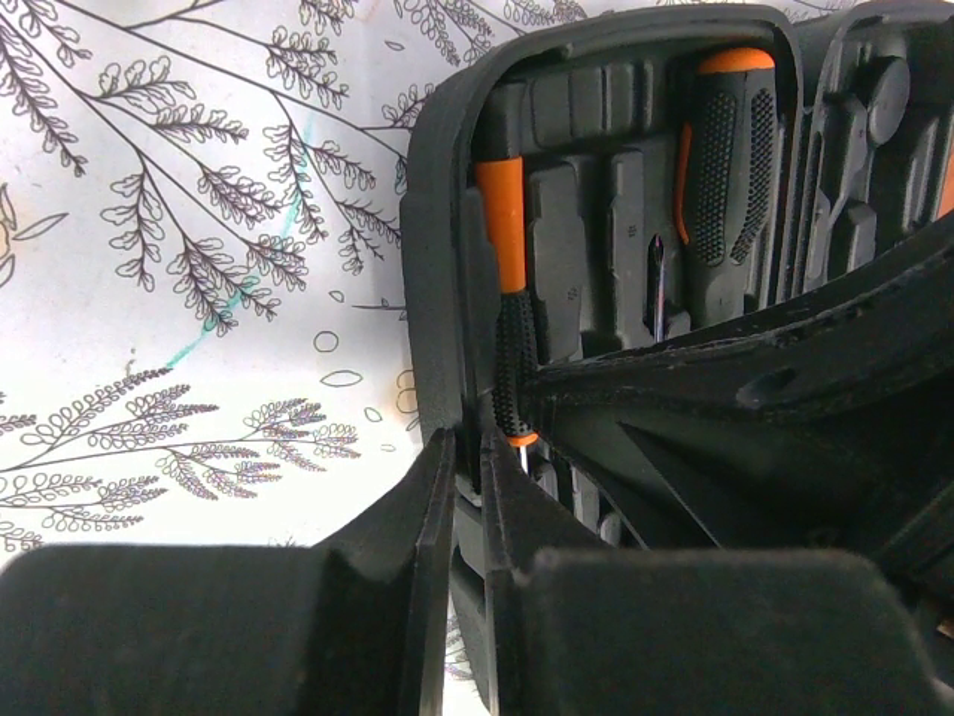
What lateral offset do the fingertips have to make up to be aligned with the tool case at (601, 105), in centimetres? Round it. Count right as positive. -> +4
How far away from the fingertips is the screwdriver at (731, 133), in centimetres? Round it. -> 12
